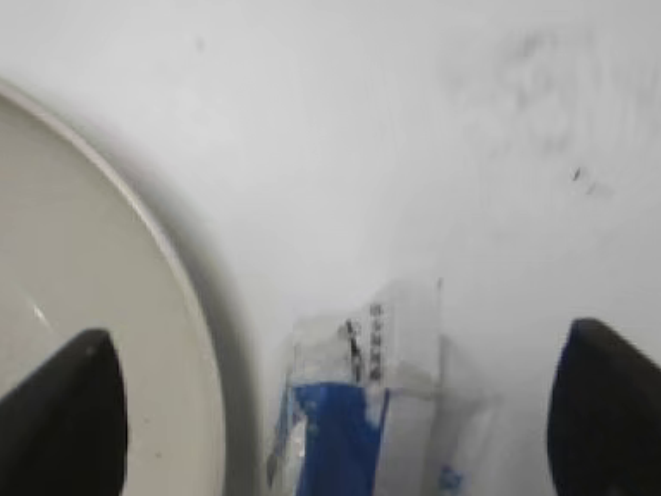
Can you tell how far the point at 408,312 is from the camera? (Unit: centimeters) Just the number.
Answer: 21.3
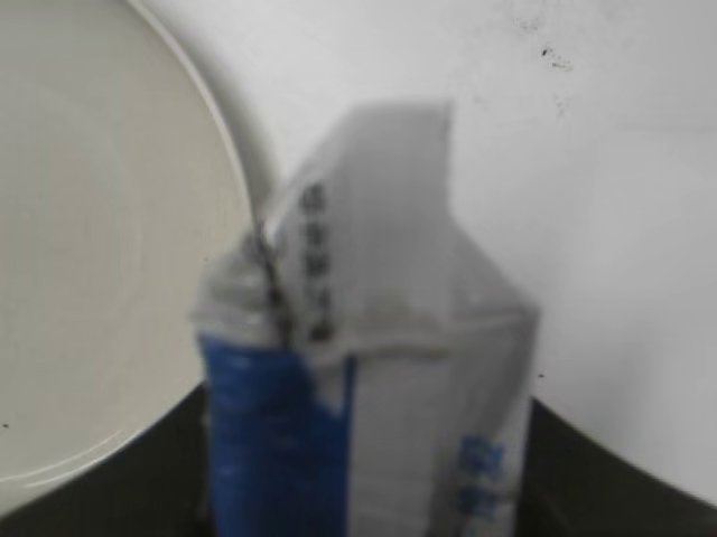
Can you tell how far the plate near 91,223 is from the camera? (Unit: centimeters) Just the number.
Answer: 18.0
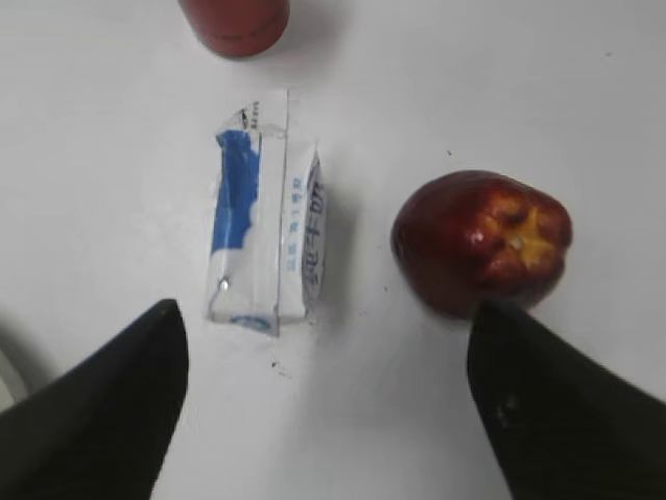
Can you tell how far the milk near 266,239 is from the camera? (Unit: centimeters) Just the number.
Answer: 15.2
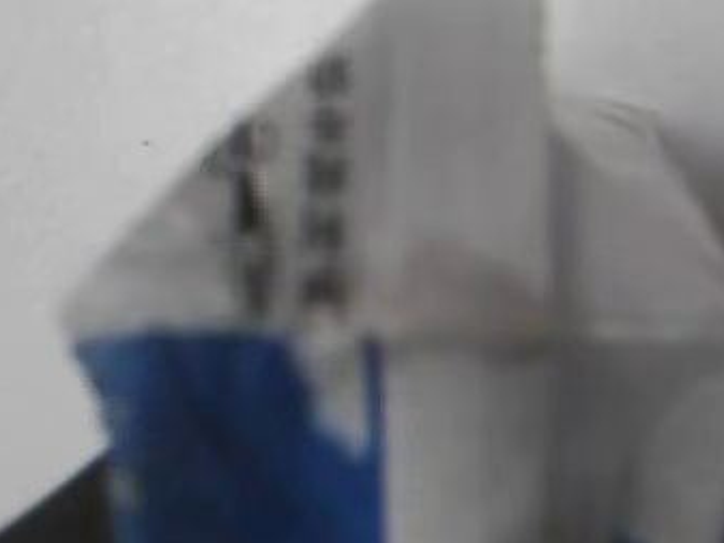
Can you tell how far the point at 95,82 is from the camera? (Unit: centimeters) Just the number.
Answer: 13.4
